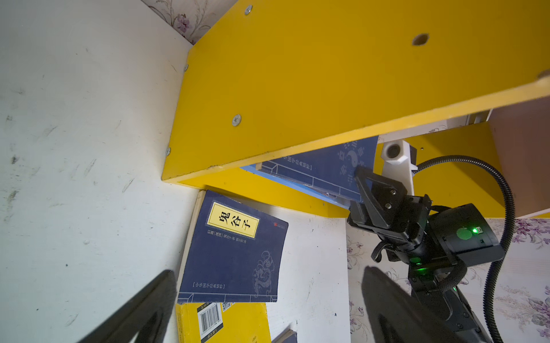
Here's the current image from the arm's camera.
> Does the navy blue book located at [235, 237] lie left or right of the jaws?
I'd say left.
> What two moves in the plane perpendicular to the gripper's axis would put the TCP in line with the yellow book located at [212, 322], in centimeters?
You'd move 7.4cm left and 19.3cm down.
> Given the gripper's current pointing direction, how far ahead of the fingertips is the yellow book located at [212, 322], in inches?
Approx. 3.2in.
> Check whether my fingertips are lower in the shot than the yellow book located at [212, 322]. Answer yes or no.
No.
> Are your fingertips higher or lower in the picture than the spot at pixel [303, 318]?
The fingertips are higher in the picture.
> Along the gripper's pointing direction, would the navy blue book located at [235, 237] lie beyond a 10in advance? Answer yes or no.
No.
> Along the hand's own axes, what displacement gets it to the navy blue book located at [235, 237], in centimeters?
Shift 5.2cm left, 13.6cm down and 16.3cm forward.
